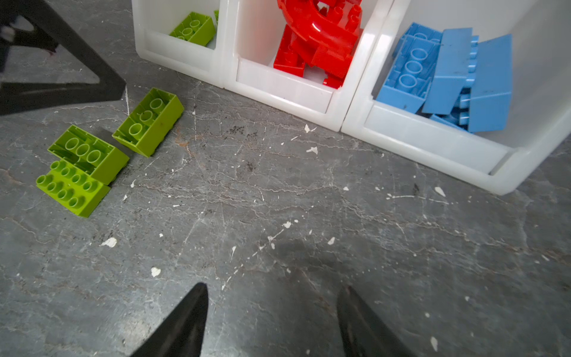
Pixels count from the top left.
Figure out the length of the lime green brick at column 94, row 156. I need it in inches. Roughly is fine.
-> 3 inches
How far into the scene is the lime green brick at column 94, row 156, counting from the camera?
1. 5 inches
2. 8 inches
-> 2. 8 inches
